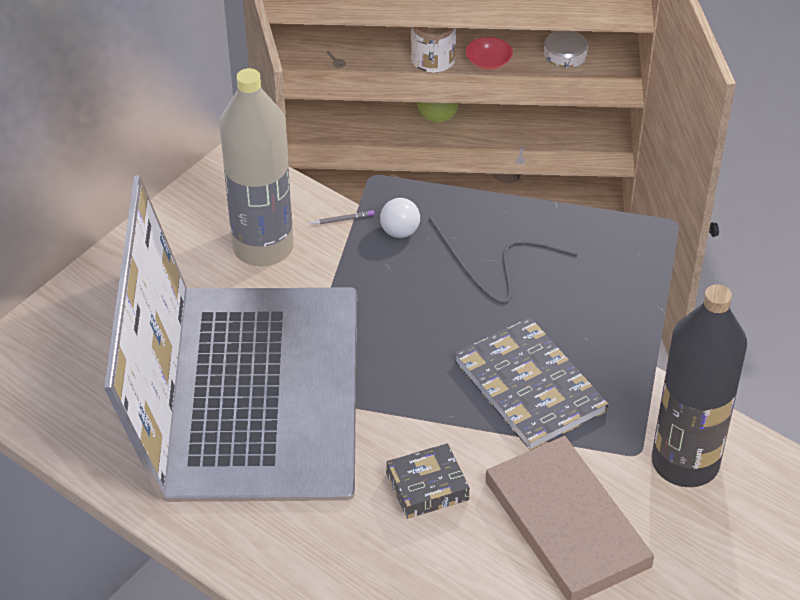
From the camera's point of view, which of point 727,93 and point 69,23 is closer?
point 69,23

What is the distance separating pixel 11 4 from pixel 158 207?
0.491 m

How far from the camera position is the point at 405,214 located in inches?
95.11

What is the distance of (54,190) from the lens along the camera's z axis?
231.6 cm

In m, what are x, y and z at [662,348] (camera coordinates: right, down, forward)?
(0.514, 0.095, 3.351)

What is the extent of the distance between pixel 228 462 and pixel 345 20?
1241 millimetres

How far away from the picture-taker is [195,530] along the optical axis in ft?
6.930

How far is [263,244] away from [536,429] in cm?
47.9

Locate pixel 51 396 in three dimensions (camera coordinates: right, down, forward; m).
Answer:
(-0.460, 0.127, 2.258)

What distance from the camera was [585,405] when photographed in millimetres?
2222

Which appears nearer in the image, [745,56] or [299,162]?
[299,162]

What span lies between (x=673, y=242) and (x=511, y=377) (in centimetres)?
36.2

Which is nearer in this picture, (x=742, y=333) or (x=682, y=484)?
(x=742, y=333)

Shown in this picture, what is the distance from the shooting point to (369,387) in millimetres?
2267

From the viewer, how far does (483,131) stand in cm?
350.3

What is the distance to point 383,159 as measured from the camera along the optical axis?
3.447m

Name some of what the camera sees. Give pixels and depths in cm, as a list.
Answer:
- book [530, 383]: 224.8 cm
- laptop [231, 379]: 226.0 cm

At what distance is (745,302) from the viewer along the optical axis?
3.433 m
